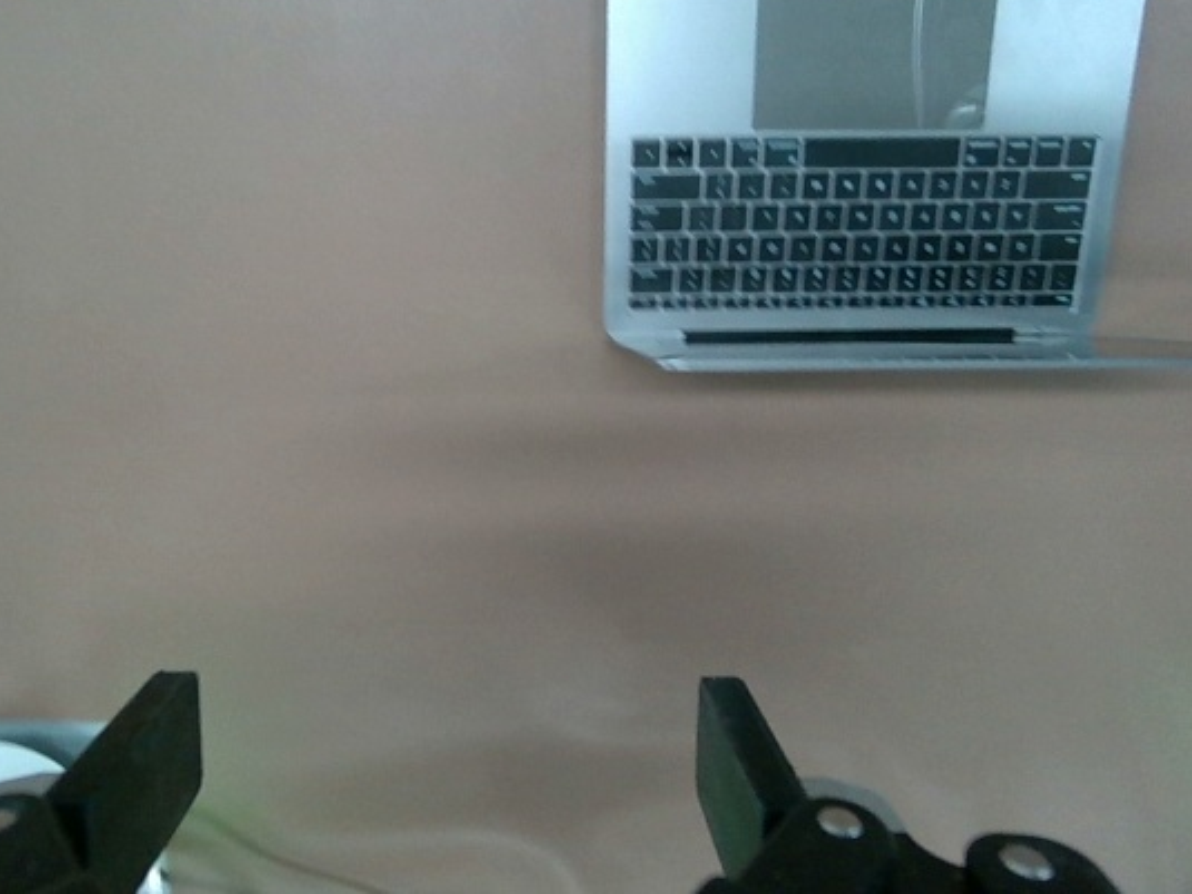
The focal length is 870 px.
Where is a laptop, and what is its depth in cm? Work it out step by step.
Pixel: (863, 159)
Edge pixels: (607, 169), (1117, 169)
Size in the image = 1117 - 607 = 510 px
Real size ≈ 30.3 cm
Distance = focal length × real size / size in the image = 870 × 30.3 / 510 = 51.7 cm
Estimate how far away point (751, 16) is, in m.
0.486
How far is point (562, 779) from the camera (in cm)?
60.5
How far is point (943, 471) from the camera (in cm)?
55.6
